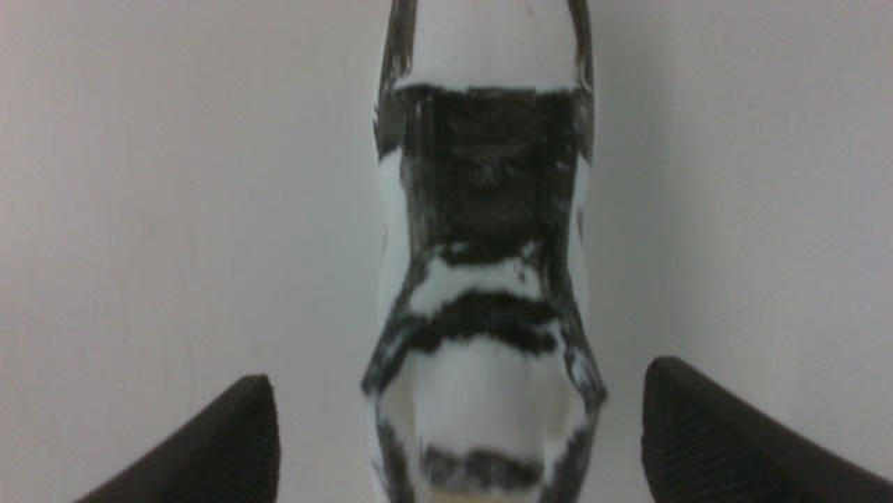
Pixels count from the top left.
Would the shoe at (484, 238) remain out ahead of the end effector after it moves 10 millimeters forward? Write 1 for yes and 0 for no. 1
